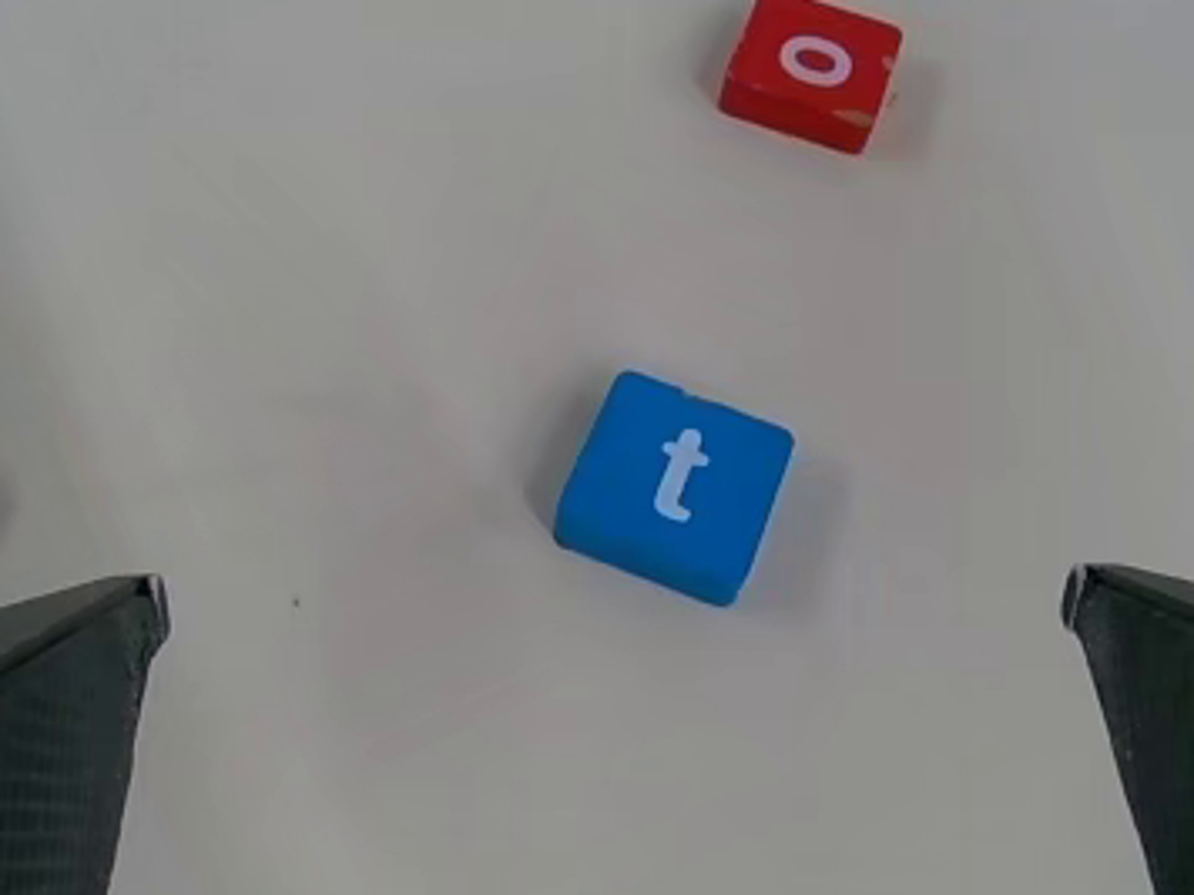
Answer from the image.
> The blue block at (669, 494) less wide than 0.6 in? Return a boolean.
false
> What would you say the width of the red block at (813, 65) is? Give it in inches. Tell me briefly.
Around 1.2 in across.
